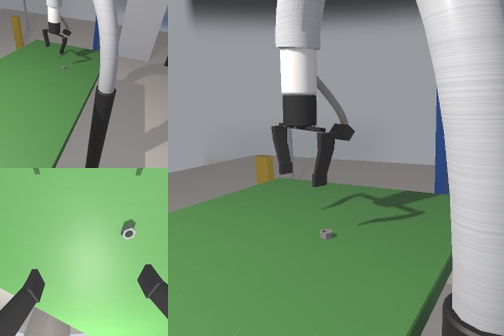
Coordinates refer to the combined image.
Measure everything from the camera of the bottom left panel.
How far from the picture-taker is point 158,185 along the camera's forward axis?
0.416 feet

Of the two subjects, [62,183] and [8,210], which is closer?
[62,183]

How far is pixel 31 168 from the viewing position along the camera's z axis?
0.386 ft

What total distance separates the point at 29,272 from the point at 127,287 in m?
0.269

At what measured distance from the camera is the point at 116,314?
432 mm

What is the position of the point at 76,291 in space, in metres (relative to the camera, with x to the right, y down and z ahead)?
(-0.024, 0.120, 0.305)

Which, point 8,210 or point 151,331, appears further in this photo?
point 151,331

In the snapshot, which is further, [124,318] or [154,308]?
[124,318]

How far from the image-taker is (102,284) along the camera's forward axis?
28.0 cm

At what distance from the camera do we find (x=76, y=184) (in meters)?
0.127

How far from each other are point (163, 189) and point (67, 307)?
1.422ft

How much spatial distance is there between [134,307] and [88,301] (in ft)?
0.584

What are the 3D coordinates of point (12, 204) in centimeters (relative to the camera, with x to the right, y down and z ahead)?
(-10.4, -6.9, 14.5)

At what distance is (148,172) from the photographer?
11.9cm

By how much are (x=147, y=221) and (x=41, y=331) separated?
93.74 inches

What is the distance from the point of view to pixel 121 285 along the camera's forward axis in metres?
0.280

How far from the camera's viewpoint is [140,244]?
186mm
